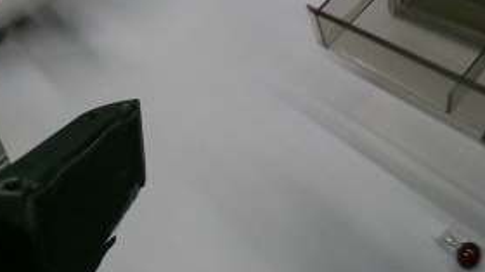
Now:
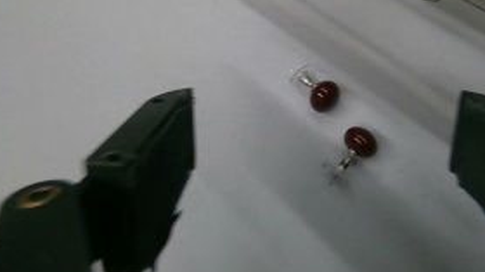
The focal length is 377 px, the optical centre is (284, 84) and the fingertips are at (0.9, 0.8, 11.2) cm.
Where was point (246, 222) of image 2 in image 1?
out of view
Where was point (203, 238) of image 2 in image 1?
out of view
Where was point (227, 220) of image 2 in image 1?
out of view
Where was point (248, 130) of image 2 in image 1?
out of view
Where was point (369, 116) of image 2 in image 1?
out of view
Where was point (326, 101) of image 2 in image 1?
[471, 260]
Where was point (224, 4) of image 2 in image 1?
[365, 168]
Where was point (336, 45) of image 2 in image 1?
[468, 210]
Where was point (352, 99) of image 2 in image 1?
out of view
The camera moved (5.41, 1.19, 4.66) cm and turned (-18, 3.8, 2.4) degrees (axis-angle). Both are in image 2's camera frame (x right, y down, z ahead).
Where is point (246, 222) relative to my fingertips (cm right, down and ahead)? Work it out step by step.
Match in image 1: out of view, so can't triangulate
Depth by eye: about 12.6 cm
Right of the camera = (x - centre x) * depth / focal length = (246 - 284) * 12.6 / 377 = -1.3 cm
Down from the camera = (y - centre y) * depth / focal length = (222 - 84) * 12.6 / 377 = 4.6 cm
From the fingertips = (right, down, depth) - fingertips = (-1.3, 4.6, 12.6) - (0.9, 0.8, 11.2) = (-2.2, 3.8, 1.4) cm
Between the fingers? no
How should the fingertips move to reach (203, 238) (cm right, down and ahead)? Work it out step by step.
Match in image 1: out of view, so can't triangulate
Depth by eye: about 12.7 cm
Right of the camera = (x - centre x) * depth / focal length = (203 - 284) * 12.7 / 377 = -2.7 cm
Down from the camera = (y - centre y) * depth / focal length = (238 - 84) * 12.7 / 377 = 5.2 cm
From the fingertips = (right, down, depth) - fingertips = (-2.7, 5.2, 12.7) - (0.9, 0.8, 11.2) = (-3.6, 4.4, 1.5) cm
Between the fingers? no
